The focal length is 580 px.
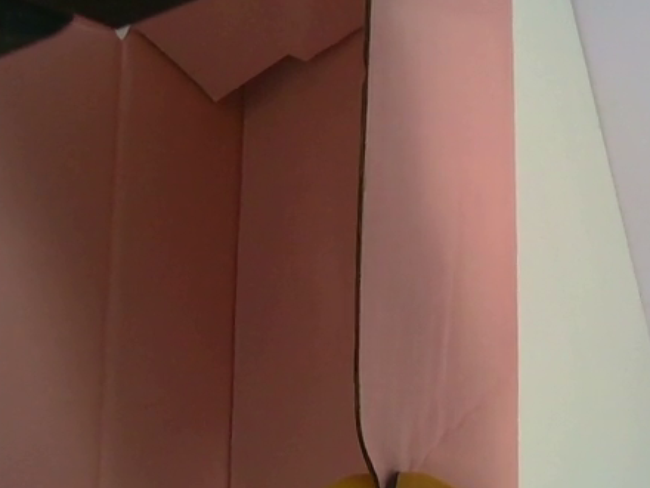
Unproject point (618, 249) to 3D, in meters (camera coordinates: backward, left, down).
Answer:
(-0.439, -0.233, 0.004)

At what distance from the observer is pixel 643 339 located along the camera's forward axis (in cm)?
45.2

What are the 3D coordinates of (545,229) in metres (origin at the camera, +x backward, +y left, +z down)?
(-0.349, -0.137, -0.009)

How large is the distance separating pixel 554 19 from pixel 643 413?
31.0cm

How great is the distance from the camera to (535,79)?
0.376m

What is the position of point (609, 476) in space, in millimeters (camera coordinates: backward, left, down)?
(-365, -193, 158)

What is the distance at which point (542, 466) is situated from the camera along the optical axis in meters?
0.306

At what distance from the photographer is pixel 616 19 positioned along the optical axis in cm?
44.1

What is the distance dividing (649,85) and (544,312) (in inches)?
9.12

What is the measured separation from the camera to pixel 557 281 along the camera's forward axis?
350mm

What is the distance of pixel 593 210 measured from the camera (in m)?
0.410

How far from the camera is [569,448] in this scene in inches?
13.04

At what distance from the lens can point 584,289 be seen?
37.7cm

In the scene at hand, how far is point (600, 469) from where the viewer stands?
35.8 cm

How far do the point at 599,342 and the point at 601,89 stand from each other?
21.3 cm
